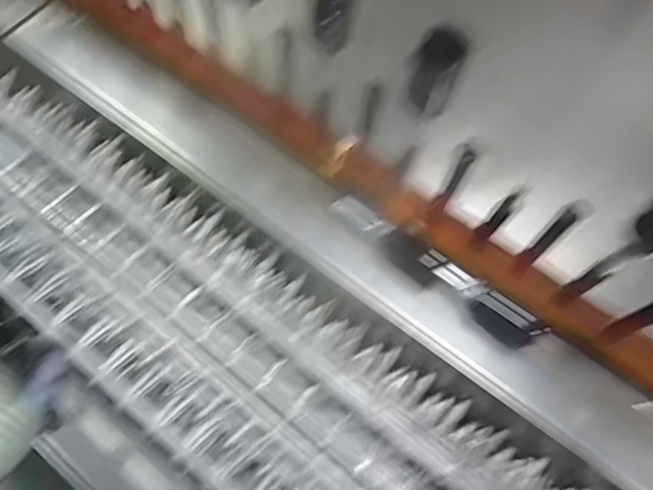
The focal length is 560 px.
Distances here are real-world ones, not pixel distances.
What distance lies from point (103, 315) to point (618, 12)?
2.993 feet

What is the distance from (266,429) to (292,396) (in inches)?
1.81

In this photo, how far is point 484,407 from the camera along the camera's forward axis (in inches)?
25.37

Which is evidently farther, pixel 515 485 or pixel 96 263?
pixel 96 263

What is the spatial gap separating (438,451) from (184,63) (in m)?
0.568

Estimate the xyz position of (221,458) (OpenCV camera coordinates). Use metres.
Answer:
(-0.120, 0.239, 0.617)

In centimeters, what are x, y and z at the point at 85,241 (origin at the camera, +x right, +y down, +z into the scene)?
(-31.5, -0.4, 70.7)

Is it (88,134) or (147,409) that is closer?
(147,409)

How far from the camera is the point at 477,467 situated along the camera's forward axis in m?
0.600

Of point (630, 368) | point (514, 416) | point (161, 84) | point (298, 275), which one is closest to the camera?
point (630, 368)

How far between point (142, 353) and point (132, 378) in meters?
0.031

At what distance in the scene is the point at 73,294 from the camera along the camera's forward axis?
690 millimetres

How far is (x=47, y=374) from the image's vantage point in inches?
18.52

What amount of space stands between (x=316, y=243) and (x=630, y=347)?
0.378 m

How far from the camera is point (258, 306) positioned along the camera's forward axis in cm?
65.3

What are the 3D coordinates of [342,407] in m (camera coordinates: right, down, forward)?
(0.016, 0.182, 0.627)

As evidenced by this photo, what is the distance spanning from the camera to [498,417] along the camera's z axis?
636 mm

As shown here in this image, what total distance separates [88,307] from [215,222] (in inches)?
7.54

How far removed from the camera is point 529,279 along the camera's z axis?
564 mm

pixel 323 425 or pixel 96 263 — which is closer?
pixel 323 425

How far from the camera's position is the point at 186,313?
66.9 centimetres

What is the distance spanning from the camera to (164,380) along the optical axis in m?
0.648

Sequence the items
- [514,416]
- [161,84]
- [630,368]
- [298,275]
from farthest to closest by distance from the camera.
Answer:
[161,84], [298,275], [514,416], [630,368]
